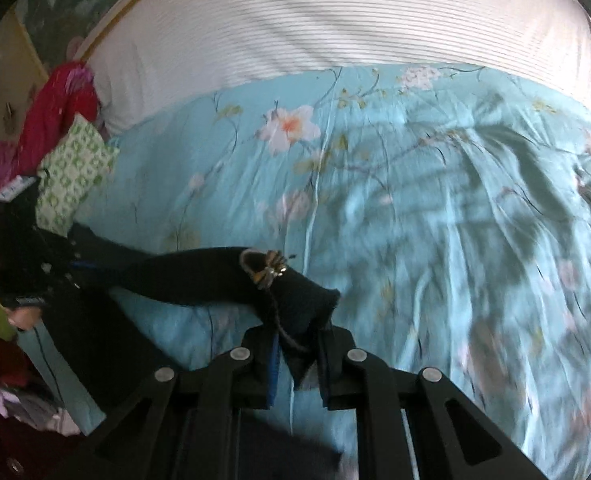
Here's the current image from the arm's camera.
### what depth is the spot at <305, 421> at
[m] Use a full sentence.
In camera coordinates, the spot at <305, 421> has a depth of 0.142 metres.

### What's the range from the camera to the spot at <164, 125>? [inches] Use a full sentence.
The distance between the lens and the spot at <164, 125> is 20.5 inches.

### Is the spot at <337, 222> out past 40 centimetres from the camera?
No.

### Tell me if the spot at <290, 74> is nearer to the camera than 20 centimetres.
No.

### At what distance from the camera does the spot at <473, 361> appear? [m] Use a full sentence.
From the viewpoint of this photo, the spot at <473, 361> is 0.121 metres away.

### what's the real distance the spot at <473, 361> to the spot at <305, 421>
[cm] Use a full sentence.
The real-world distance between the spot at <473, 361> and the spot at <305, 421> is approximately 12.6 centimetres.

